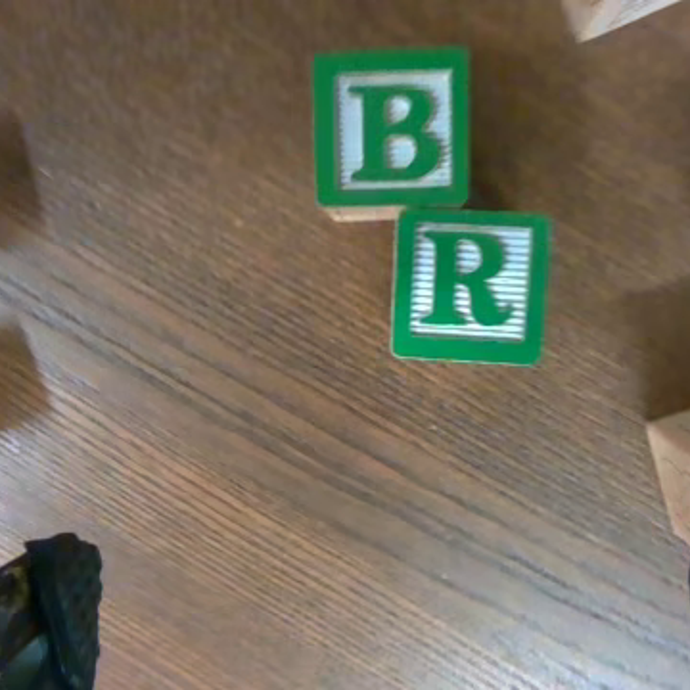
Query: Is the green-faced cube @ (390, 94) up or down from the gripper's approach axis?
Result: Up
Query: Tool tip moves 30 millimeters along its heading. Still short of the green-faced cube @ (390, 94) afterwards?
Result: Yep
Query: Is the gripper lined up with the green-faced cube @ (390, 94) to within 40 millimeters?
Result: Nope
